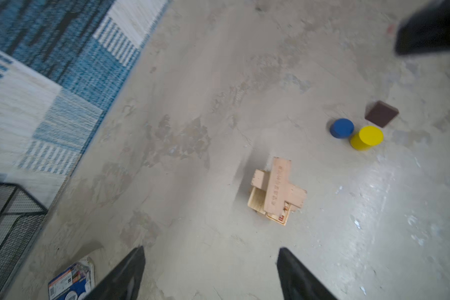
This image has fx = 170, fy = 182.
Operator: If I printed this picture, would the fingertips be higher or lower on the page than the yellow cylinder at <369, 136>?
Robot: lower
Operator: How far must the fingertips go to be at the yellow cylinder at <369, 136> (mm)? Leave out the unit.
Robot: 300
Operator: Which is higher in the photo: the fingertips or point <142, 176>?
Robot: point <142, 176>
